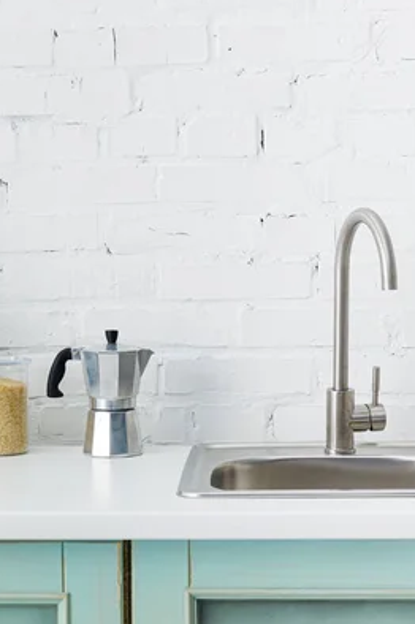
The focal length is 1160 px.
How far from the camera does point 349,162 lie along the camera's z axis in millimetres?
2129

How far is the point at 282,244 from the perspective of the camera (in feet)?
7.04

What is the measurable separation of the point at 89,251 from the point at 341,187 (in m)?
0.48

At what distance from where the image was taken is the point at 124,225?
2159 millimetres

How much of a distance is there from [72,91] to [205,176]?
0.29m

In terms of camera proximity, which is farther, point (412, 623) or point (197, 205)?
point (197, 205)

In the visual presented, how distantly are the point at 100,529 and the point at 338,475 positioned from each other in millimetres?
558

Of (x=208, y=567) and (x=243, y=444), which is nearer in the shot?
(x=208, y=567)

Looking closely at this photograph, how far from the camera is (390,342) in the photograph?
84.6 inches

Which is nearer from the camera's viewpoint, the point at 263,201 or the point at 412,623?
the point at 412,623

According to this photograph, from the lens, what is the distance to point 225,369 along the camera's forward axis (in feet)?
7.11

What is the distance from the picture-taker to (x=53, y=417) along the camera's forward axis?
7.21 feet

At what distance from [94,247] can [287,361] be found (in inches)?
16.4

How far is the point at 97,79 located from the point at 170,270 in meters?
0.37

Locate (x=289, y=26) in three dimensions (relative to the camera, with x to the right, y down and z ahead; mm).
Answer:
(149, -523, 2118)

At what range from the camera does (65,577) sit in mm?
1634

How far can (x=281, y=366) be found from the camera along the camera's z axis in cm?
216

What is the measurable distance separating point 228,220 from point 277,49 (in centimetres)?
33

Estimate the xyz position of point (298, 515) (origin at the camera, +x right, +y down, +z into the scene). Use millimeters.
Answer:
(125, 280, 1601)

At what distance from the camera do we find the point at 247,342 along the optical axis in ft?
7.09

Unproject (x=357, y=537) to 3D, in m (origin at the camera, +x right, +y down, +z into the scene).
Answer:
(0.21, 0.31, 1.60)
